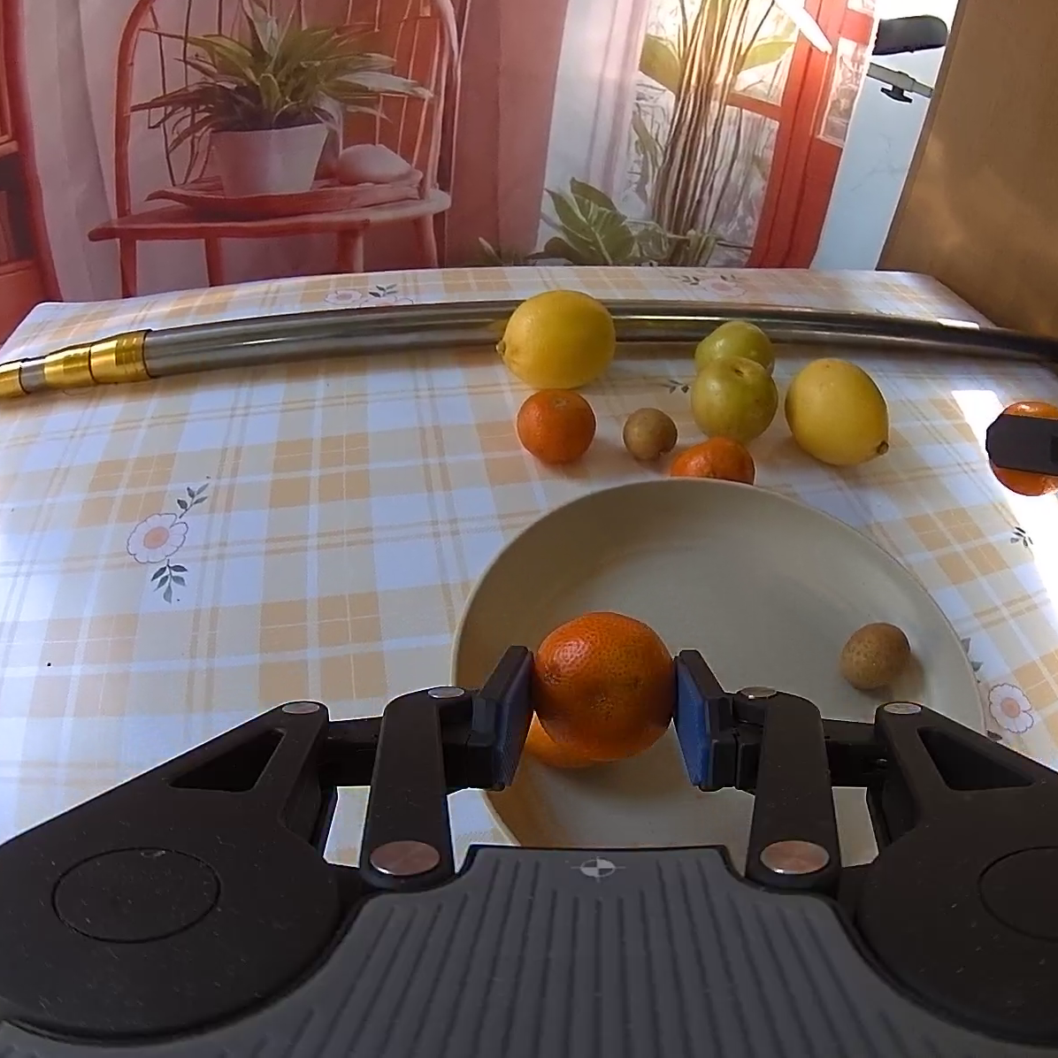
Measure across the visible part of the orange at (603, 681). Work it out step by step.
Real span ≈ 3.5 cm
Edges: (594, 765), (611, 612)
Apparent span = sqrt((611 - 594)^2 + (765 - 612)^2) = 154 px
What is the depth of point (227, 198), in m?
0.632
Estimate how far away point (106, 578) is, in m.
0.231
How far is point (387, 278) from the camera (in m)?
0.462
